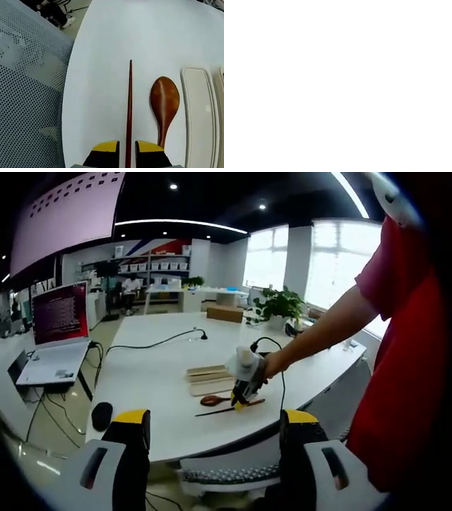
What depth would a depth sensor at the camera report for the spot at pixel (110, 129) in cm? Approx. 12.9 cm
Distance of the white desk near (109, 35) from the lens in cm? Approx. 19.4 cm
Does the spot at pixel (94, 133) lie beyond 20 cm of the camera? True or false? False
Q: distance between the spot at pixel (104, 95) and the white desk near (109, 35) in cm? Approx. 11.9 cm
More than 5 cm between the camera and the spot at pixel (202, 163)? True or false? True
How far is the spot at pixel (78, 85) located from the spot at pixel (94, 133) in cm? Approx. 7.7 cm
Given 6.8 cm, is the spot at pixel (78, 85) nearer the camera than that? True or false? False
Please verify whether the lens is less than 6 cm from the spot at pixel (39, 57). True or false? False
